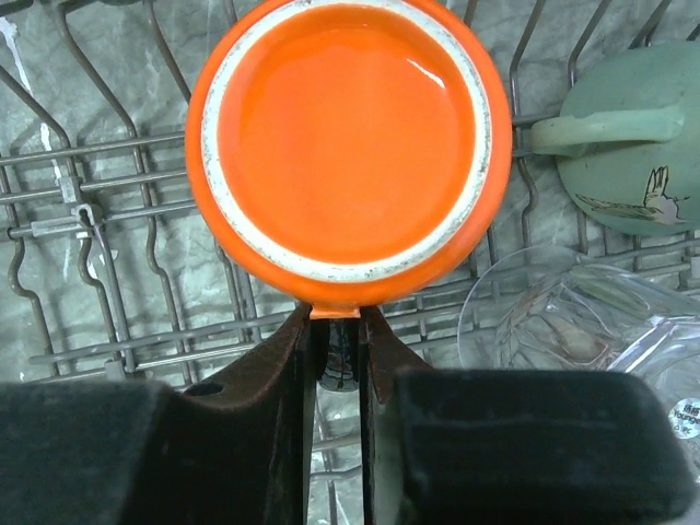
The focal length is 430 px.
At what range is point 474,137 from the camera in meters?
0.109

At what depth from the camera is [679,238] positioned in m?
0.221

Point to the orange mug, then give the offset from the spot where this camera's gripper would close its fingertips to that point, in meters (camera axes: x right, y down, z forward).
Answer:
[348,148], offset (0.001, -0.045, -0.041)

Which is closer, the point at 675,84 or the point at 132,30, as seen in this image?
the point at 675,84

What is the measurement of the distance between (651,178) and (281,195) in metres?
0.145

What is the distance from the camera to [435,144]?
11.0 cm

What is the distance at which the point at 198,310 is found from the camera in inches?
8.12

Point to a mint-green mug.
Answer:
[630, 154]

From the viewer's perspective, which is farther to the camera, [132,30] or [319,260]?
[132,30]

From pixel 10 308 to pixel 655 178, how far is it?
11.20 inches

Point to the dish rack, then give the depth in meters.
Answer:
(89, 219), 0.193 meters

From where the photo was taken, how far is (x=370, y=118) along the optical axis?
0.109 meters

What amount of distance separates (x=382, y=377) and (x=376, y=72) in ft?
0.244

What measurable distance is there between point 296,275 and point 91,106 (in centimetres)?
15.0

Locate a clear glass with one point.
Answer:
(581, 317)

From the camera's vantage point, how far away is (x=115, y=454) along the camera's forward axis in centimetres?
3.0

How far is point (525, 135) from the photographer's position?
0.207 meters

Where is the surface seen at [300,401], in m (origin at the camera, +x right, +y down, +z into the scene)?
(-0.013, 0.032, 0.095)

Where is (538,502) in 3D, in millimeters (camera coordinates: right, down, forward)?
(12, 16, 29)

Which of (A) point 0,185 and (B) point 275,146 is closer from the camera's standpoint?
(B) point 275,146

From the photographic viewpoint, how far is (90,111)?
7.43 inches
